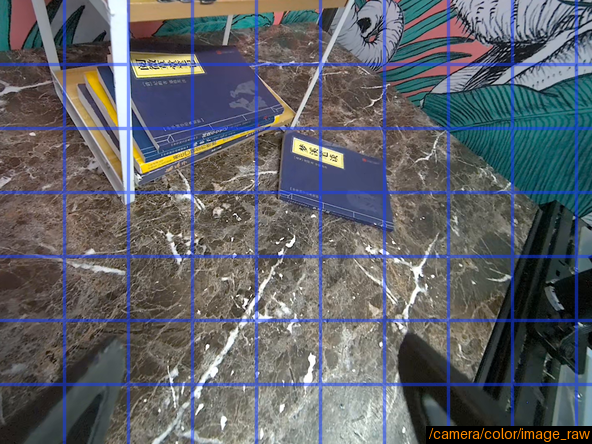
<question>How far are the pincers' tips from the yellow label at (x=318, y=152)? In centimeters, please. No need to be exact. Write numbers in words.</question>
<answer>forty centimetres</answer>
